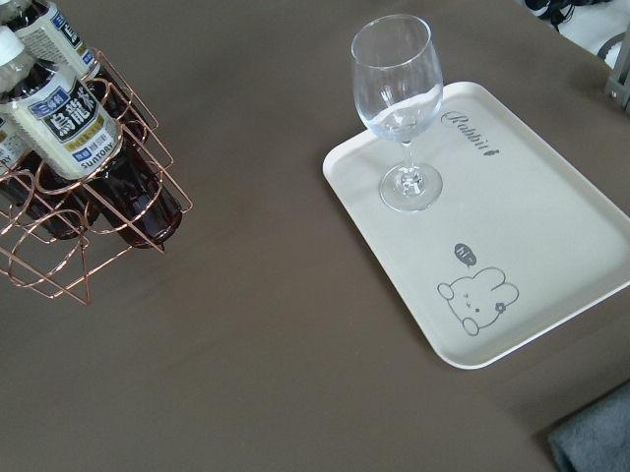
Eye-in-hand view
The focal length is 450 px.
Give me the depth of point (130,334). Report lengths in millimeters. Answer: The depth is 522 millimeters.
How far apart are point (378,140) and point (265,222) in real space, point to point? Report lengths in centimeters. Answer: They're about 17.4 centimeters apart.
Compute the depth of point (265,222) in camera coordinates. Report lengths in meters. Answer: It's about 0.552 meters away.
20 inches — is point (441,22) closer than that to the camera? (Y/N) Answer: N
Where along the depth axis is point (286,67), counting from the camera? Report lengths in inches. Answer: I'd estimate 27.3 inches.
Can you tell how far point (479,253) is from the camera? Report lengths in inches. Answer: It's roughly 18.1 inches from the lens.
